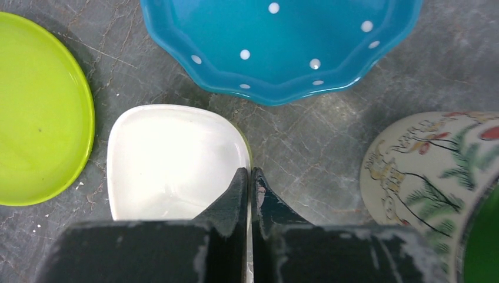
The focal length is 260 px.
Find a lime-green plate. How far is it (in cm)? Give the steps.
Location: (41, 111)
Edges: (47, 30), (47, 200)
Size in pixels = 200 - 30 = 170 px
Real size ≈ 13.1 cm
Depth = focal length × real size / size in pixels = 260 × 13.1 / 170 = 20.0 cm
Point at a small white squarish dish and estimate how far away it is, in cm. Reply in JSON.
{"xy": [176, 162], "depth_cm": 16.6}
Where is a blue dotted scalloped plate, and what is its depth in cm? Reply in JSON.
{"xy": [283, 47], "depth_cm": 18.1}
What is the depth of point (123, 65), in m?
0.203
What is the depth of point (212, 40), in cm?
18.4
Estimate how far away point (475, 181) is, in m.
0.092
